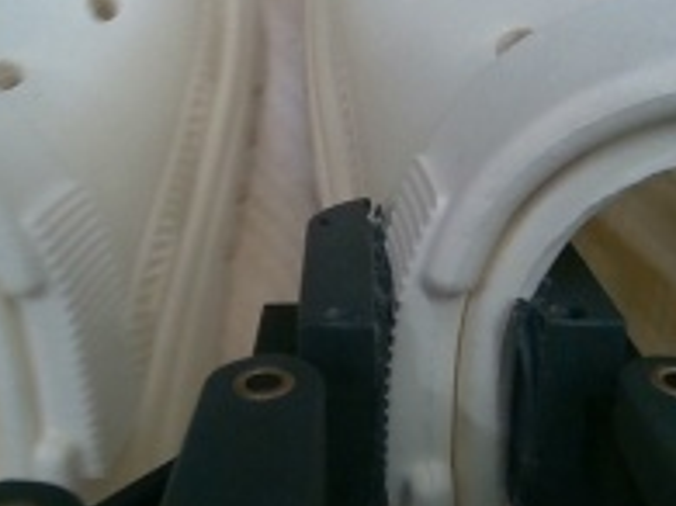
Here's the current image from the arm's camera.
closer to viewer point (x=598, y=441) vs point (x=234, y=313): point (x=598, y=441)
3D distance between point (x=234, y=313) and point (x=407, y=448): 0.107 m
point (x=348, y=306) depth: 0.080 m
